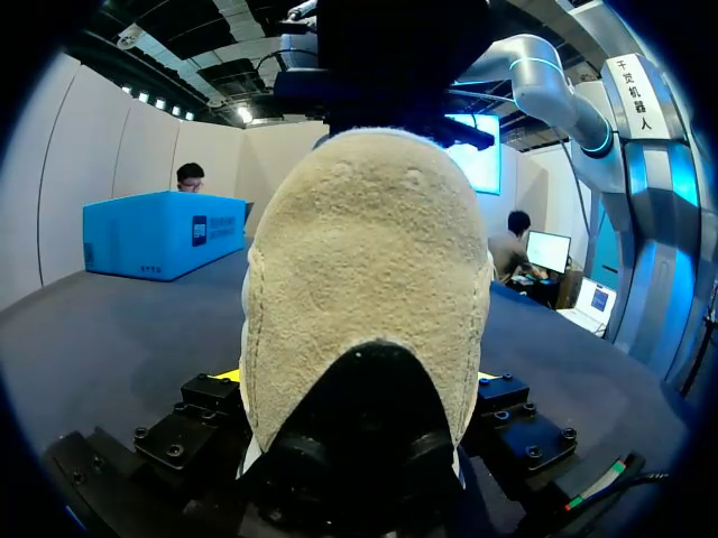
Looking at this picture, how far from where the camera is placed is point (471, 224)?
0.06 metres

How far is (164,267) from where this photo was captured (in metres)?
0.28

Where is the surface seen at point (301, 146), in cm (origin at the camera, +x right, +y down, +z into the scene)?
(-58.0, -134.2, 217.3)

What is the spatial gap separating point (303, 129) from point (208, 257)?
229.7 cm

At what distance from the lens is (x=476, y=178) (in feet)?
4.93

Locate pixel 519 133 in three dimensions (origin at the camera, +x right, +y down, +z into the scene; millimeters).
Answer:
(3009, -2599, 3017)

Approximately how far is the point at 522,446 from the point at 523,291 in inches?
86.49

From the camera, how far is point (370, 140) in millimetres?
58

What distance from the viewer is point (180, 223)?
29.8 centimetres

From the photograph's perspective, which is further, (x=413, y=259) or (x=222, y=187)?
(x=222, y=187)

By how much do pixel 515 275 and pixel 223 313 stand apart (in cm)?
224.4

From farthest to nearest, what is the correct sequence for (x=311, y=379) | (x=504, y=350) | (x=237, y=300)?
1. (x=237, y=300)
2. (x=504, y=350)
3. (x=311, y=379)

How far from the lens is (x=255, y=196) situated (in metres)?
2.36

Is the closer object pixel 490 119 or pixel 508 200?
pixel 490 119

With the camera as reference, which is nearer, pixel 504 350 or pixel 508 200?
pixel 504 350

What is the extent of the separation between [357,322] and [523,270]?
2.33 m

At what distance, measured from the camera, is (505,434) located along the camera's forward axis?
4.4 cm

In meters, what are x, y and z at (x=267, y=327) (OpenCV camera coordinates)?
(-0.023, 0.014, 0.057)

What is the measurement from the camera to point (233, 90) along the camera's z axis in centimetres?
347.4

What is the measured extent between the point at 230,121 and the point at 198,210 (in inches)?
227.03

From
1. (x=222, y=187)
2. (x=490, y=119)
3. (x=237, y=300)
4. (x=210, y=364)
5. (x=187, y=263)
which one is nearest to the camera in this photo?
(x=210, y=364)

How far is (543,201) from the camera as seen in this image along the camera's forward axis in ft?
6.97

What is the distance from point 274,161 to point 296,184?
104.02 inches
